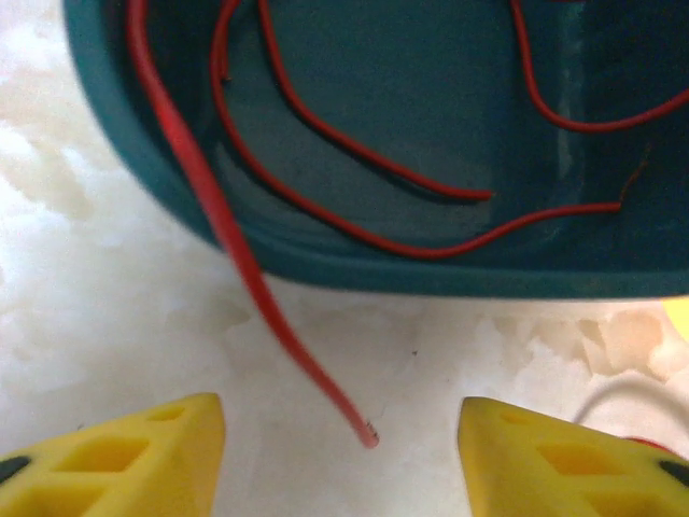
Prompt: Is it the case that the spot at (614, 383) lies farther from the camera than the spot at (152, 138)?
Response: yep

Prompt: Is it the case that the spot at (85, 466) lies farther from the camera than the spot at (179, 72)?
Response: nope

Prompt: Is it the case that the spot at (32, 337) lies farther from the camera than the spot at (595, 38)?
Response: nope

Prompt: What's the depth to the spot at (76, 111) (cm)? A rough figure will do.
Response: 12 cm

